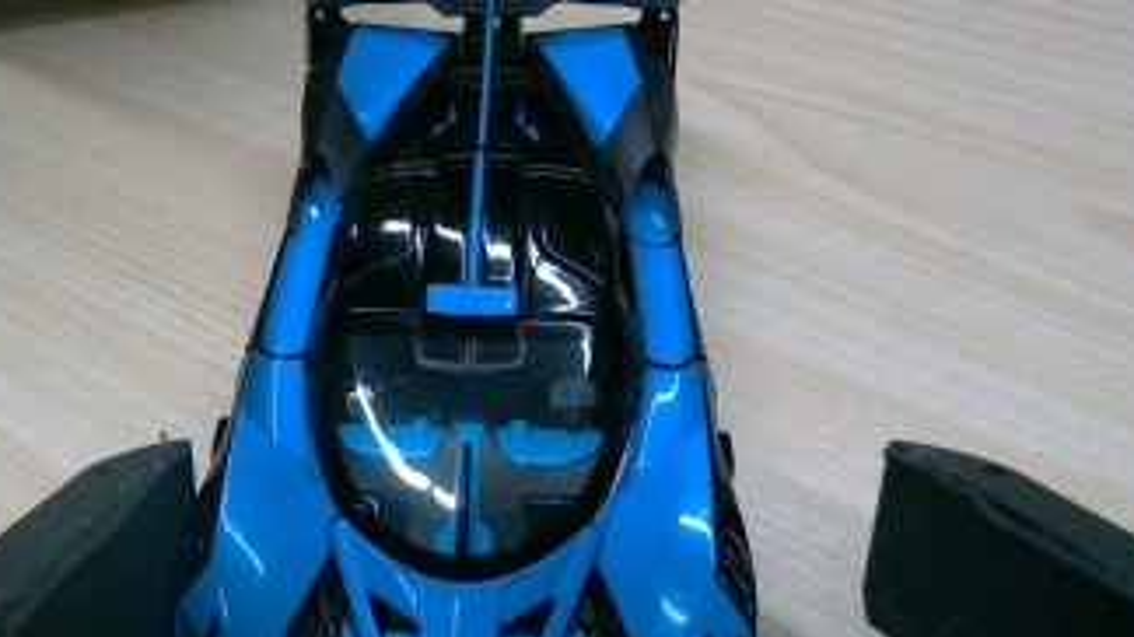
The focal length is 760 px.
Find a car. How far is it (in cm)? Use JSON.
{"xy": [467, 614], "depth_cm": 8.6}
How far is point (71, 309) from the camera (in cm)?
14.2
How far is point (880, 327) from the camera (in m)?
0.137
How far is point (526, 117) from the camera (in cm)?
12.6
